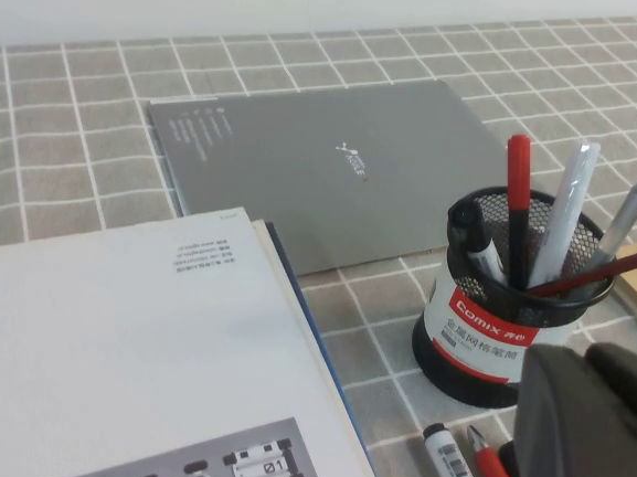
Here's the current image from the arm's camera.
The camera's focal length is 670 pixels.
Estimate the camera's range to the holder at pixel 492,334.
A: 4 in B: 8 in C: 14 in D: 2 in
C: 14 in
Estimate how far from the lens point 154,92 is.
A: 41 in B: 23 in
B: 23 in
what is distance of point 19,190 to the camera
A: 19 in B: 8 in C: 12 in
A: 19 in
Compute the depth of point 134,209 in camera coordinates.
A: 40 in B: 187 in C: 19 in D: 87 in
C: 19 in
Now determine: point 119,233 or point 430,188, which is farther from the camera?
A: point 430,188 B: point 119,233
A: point 430,188
